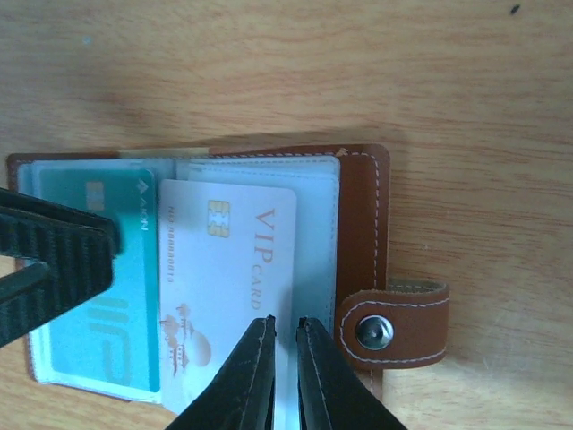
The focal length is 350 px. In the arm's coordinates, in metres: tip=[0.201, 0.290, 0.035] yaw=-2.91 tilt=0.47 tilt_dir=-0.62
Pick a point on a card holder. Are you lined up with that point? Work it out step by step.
Card holder: pixel (390, 322)
Going straight down, the gripper lands at: (293, 327)
Offset right in the image ~ 0.027 m
Offset up in the image ~ 0.006 m
Image right, in the arm's axes = (cos(yaw), sin(yaw)) = (cos(-2.91), sin(-2.91)) = (-0.973, -0.230)
Image up, in the arm's axes = (-sin(yaw), cos(yaw)) = (0.230, -0.973)
Move = offset right * image right + offset up * image up = 0.027 * (-0.973, -0.230) + 0.006 * (0.230, -0.973) = (-0.025, -0.012) m
Target = tip + move = (0.201, 0.290) + (-0.025, -0.012) = (0.176, 0.278) m
Distance to move = sqrt((-0.025)**2 + (-0.012)**2) = 0.028 m
Lined up (within 0.02 m)? 0.028 >= 0.02, so no
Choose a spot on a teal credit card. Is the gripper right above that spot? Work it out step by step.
Teal credit card: pixel (100, 348)
Going straight down, the gripper lands at: (293, 327)
Offset right in the image ~ -0.083 m
Offset up in the image ~ -0.025 m
Image right, in the arm's axes = (cos(yaw), sin(yaw)) = (cos(-2.91), sin(-2.91)) = (-0.973, -0.230)
Image up, in the arm's axes = (-sin(yaw), cos(yaw)) = (0.230, -0.973)
Move = offset right * image right + offset up * image up = -0.083 * (-0.973, -0.230) + (-0.025) * (0.230, -0.973) = (0.075, 0.043) m
Target = tip + move = (0.201, 0.290) + (0.075, 0.043) = (0.276, 0.333) m
Distance to move = sqrt(0.075**2 + 0.043**2) = 0.086 m
Lined up (within 0.02 m)? 0.086 >= 0.02, so no
